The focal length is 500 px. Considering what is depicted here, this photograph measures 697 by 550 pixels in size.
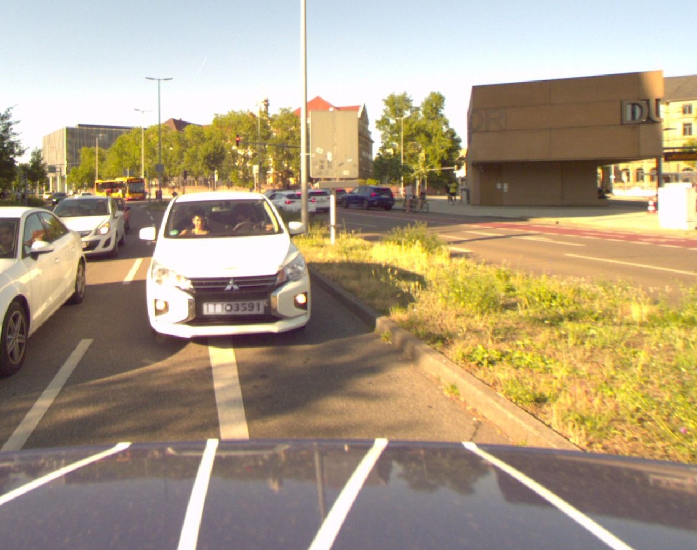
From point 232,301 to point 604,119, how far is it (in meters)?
32.3

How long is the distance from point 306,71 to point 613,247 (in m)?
8.93

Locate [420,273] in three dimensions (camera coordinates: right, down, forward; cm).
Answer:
(106, -6, 908)

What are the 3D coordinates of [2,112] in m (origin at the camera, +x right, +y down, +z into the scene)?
(-22.12, -10.16, 26.70)

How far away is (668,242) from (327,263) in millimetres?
10638

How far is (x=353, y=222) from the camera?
23832 mm

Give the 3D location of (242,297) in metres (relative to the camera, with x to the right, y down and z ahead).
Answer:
(-0.98, 0.22, 4.51)

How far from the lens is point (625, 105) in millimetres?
31402

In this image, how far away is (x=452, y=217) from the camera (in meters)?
27.7

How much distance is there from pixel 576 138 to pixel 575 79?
339cm

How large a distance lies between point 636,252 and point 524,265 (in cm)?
357

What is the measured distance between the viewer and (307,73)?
13.7 meters

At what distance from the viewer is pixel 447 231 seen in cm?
1933

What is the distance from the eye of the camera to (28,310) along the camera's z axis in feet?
13.8

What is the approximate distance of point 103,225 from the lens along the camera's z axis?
10.3m

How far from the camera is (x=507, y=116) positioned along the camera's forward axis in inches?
1276

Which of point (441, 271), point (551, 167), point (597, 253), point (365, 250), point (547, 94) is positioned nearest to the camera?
point (441, 271)

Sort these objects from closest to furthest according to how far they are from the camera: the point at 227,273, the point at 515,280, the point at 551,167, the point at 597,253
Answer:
1. the point at 227,273
2. the point at 515,280
3. the point at 597,253
4. the point at 551,167

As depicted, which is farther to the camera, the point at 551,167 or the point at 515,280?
the point at 551,167

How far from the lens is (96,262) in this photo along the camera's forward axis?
35.1ft

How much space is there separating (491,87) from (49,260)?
3191 cm

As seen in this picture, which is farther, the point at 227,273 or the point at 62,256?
the point at 62,256

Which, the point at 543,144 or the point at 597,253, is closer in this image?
the point at 597,253
